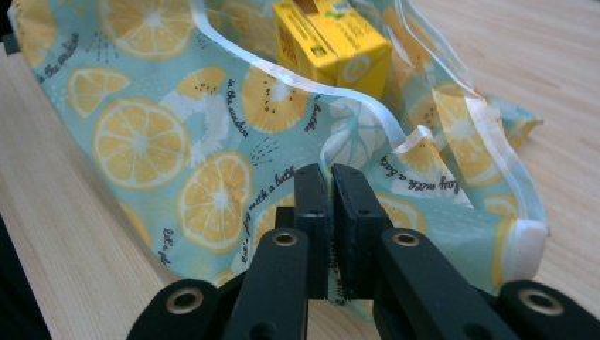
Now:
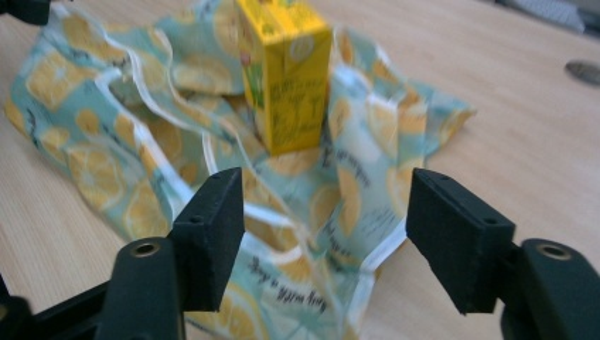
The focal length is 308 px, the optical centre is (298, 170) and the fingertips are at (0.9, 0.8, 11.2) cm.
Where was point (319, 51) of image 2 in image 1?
[376, 68]
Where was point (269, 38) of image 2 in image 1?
[321, 61]
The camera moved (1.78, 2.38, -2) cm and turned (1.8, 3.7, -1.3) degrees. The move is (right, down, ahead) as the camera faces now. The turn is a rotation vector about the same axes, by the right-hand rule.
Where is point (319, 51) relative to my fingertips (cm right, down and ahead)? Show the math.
Same point in image 1: (376, 68)
Lens distortion: small
With the camera's turn undone = (376, 68) rotated by (-1.8, -3.7, 1.3) degrees = (357, 82)
Parallax in x = 357 − 319 = 38 px
Pixels from centre = 357 − 298 = 59 px
Depth = (focal length × move right − pixels from centre × move ahead) ÷ parallax = (308 × 1.78 − 59 × (-2)) ÷ 38 = (548.24 − (-118)) ÷ 38 = 666.24 ÷ 38 = 17.5 cm
Right of the camera = (x − centre x) × depth ÷ focal length = (319 − 298) × 17.5 ÷ 308 = 1.2 cm
Down from the camera = (y − centre y) × depth ÷ focal length = (51 − 170) × 17.5 ÷ 308 = -6.8 cm
Offset = (right, down, depth) − fingertips = (1.2, -6.8, 17.5) − (0.9, 0.8, 11.2) = (0.3, -7.6, 6.3) cm
Is that point where the fingertips would close? no
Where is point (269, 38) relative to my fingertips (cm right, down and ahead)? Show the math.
Same point in image 1: (321, 61)
Lens distortion: small
With the camera's turn undone = (321, 61) rotated by (-1.8, -3.7, 1.3) degrees = (303, 72)
Parallax in x = 303 − 269 = 34 px
Pixels from centre = 303 − 298 = 5 px
Depth = (focal length × move right − pixels from centre × move ahead) ÷ parallax = (308 × 1.78 − 5 × (-2)) ÷ 34 = (548.24 − (-10)) ÷ 34 = 558.24 ÷ 34 = 16.4 cm
Right of the camera = (x − centre x) × depth ÷ focal length = (269 − 298) × 16.4 ÷ 308 = -1.5 cm
Down from the camera = (y − centre y) × depth ÷ focal length = (38 − 170) × 16.4 ÷ 308 = -7.0 cm
Offset = (right, down, depth) − fingertips = (-1.5, -7.0, 16.4) − (0.9, 0.8, 11.2) = (-2.4, -7.8, 5.2) cm
Is that point where the fingertips would close? no
